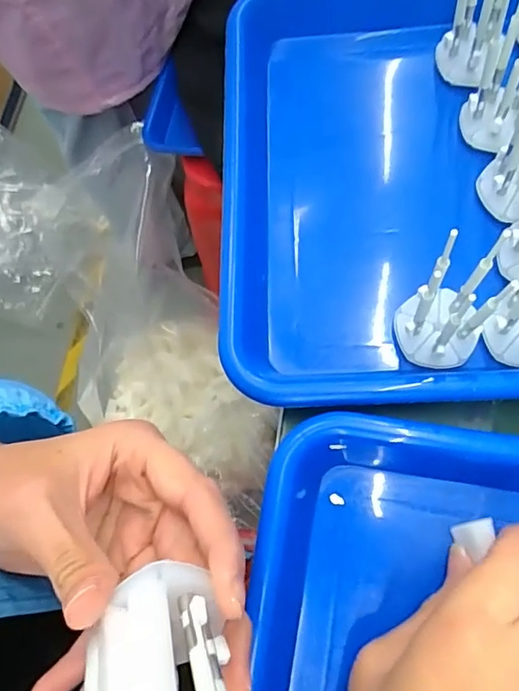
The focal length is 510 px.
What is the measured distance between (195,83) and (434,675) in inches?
24.61

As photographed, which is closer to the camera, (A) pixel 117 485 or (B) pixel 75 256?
(A) pixel 117 485

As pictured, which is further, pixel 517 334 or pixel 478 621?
pixel 517 334

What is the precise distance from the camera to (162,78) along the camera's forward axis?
64.3 centimetres

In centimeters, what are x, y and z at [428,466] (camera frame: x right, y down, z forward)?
(7.3, 5.2, 21.7)

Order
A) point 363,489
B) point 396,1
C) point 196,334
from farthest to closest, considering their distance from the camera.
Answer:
point 196,334
point 396,1
point 363,489

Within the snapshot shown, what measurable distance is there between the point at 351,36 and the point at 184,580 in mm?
313

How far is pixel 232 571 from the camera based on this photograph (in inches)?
6.10

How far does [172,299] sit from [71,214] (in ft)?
1.127

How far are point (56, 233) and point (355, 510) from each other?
3.332ft

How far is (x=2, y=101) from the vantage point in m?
1.176

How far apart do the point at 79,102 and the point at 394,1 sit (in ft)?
1.552

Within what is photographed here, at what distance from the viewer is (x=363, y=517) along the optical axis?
0.226 m

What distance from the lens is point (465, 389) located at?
215 mm

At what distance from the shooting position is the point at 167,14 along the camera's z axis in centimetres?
59.7

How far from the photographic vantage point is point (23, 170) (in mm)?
1060

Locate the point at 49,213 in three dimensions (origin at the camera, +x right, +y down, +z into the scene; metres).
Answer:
(-0.424, -0.266, 1.078)

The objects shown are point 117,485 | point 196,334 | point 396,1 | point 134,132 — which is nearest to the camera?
point 117,485

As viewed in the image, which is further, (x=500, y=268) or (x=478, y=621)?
(x=500, y=268)

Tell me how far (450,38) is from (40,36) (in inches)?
17.72

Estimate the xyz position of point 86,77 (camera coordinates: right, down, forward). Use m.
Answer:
(-0.196, -0.306, 0.612)

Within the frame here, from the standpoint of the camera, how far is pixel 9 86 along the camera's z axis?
115.9 centimetres

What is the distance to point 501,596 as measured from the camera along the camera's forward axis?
0.153 m
